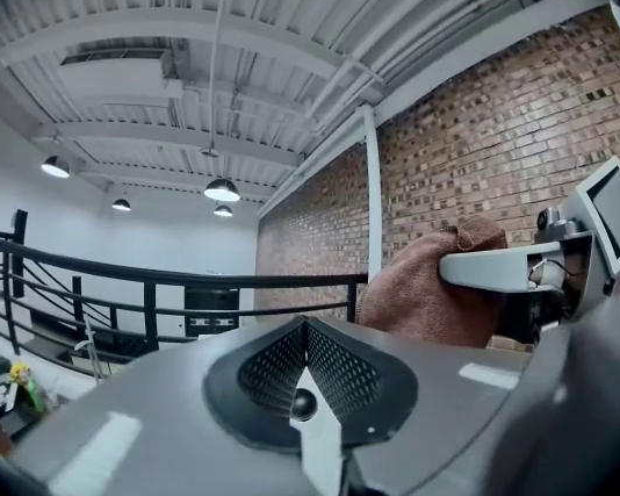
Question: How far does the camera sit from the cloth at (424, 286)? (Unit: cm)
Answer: 14.1 cm.

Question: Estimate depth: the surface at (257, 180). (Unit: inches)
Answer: 167.4 in.

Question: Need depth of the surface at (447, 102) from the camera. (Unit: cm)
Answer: 79.2 cm.

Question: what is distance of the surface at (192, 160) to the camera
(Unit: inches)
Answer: 122.2 in.

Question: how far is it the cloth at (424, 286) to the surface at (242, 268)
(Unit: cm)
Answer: 598.9 cm.

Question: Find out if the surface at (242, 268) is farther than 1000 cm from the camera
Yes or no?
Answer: No.

